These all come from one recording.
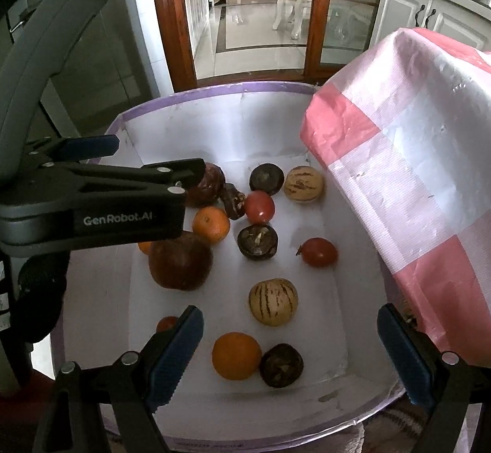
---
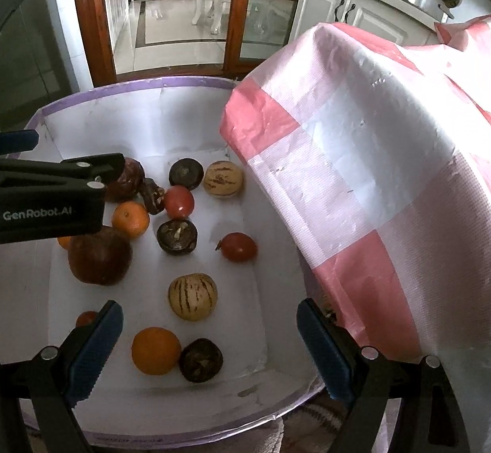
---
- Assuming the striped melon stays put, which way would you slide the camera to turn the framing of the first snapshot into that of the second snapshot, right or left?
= right
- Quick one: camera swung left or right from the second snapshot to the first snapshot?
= left
